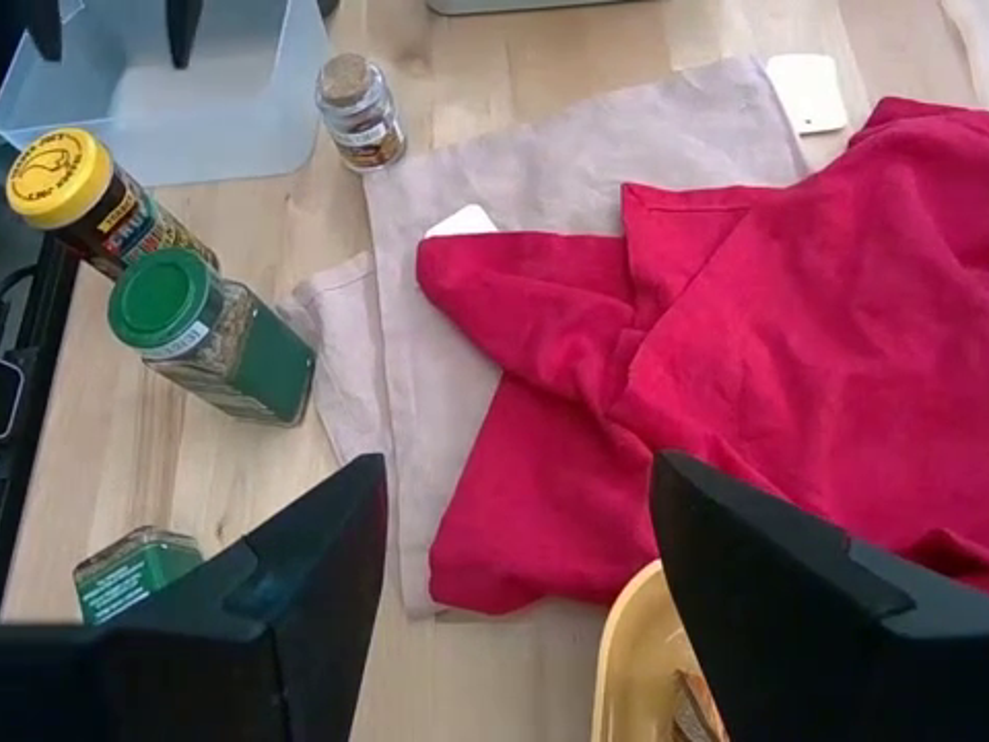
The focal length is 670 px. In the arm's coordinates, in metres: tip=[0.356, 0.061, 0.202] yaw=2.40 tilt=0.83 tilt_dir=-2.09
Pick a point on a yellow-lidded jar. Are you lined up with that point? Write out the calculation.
Yellow-lidded jar: pixel (77, 196)
Where the gripper would land if lowered vertically: (584, 601)
Offset right in the image ~ -0.207 m
Offset up in the image ~ 0.168 m
Image right, in the arm's axes = (cos(yaw), sin(yaw)) = (cos(2.40), sin(2.40)) = (-0.737, 0.675)
Image up, in the arm's axes = (-sin(yaw), cos(yaw)) = (-0.675, -0.737)
Move = offset right * image right + offset up * image up = -0.207 * (-0.737, 0.675) + 0.168 * (-0.675, -0.737) = (0.039, -0.264) m
New position = tip + move = (0.356, 0.061) + (0.039, -0.264) = (0.395, -0.203) m
Length of the move = sqrt(0.039**2 + (-0.264)**2) = 0.267 m
Lined up (within 0.02 m)? 0.267 >= 0.02, so no
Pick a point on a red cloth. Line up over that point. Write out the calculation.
Red cloth: pixel (819, 332)
Where the gripper would land if lowered vertically: (584, 601)
Offset right in the image ~ 0.109 m
Offset up in the image ~ 0.112 m
Image right, in the arm's axes = (cos(yaw), sin(yaw)) = (cos(2.40), sin(2.40)) = (-0.737, 0.675)
Image up, in the arm's axes = (-sin(yaw), cos(yaw)) = (-0.675, -0.737)
Move = offset right * image right + offset up * image up = 0.109 * (-0.737, 0.675) + 0.112 * (-0.675, -0.737) = (-0.156, -0.009) m
New position = tip + move = (0.356, 0.061) + (-0.156, -0.009) = (0.200, 0.052) m
Length of the move = sqrt((-0.156)**2 + (-0.009)**2) = 0.156 m
Lined up before moving (within 0.02 m)? 0.156 >= 0.02, so no
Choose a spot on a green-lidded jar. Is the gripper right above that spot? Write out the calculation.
Green-lidded jar: pixel (215, 341)
Where the gripper would land if lowered vertically: (584, 601)
Offset right in the image ~ -0.137 m
Offset up in the image ~ 0.097 m
Image right, in the arm's axes = (cos(yaw), sin(yaw)) = (cos(2.40), sin(2.40)) = (-0.737, 0.675)
Image up, in the arm's axes = (-sin(yaw), cos(yaw)) = (-0.675, -0.737)
Move = offset right * image right + offset up * image up = -0.137 * (-0.737, 0.675) + 0.097 * (-0.675, -0.737) = (0.035, -0.164) m
New position = tip + move = (0.356, 0.061) + (0.035, -0.164) = (0.391, -0.103) m
Length of the move = sqrt(0.035**2 + (-0.164)**2) = 0.168 m
Lined up (within 0.02 m)? 0.168 >= 0.02, so no
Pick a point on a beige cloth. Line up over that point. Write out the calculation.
Beige cloth: pixel (687, 132)
Where the gripper would land if lowered vertically: (584, 601)
Offset right in the image ~ 0.072 m
Offset up in the image ~ 0.242 m
Image right, in the arm's axes = (cos(yaw), sin(yaw)) = (cos(2.40), sin(2.40)) = (-0.737, 0.675)
Image up, in the arm's axes = (-sin(yaw), cos(yaw)) = (-0.675, -0.737)
Move = offset right * image right + offset up * image up = 0.072 * (-0.737, 0.675) + 0.242 * (-0.675, -0.737) = (-0.216, -0.130) m
New position = tip + move = (0.356, 0.061) + (-0.216, -0.130) = (0.140, -0.069) m
Length of the move = sqrt((-0.216)**2 + (-0.130)**2) = 0.252 m
Lined up before moving (within 0.02 m)? 0.252 >= 0.02, so no
